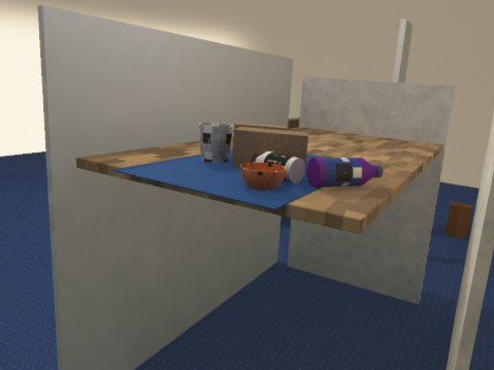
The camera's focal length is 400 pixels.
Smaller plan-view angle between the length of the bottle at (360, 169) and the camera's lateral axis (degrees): 18
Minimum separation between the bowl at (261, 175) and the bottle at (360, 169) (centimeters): 6
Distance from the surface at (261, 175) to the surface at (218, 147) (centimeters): 30
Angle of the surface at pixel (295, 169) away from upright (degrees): 1
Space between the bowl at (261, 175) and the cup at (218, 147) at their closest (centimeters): 20
